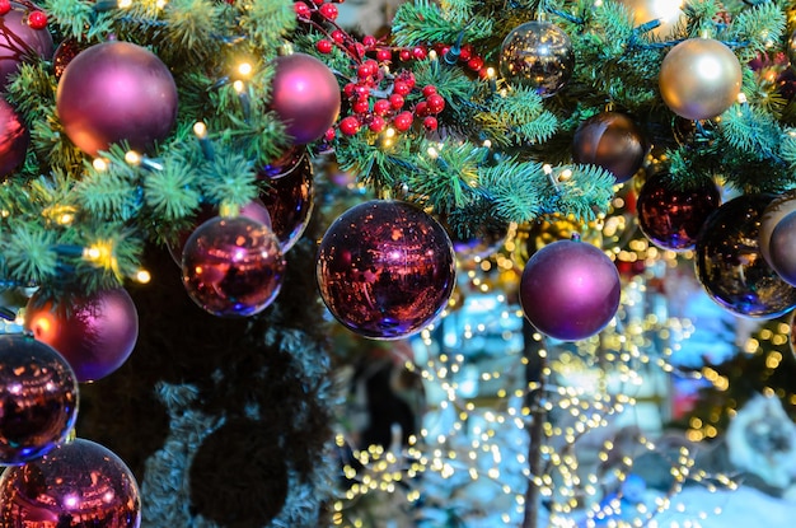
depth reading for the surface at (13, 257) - 82.2 cm
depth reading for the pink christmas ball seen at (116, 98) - 83.9 cm
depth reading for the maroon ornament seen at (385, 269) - 94.9 cm
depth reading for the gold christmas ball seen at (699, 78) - 98.1 cm
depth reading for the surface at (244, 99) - 86.9 cm
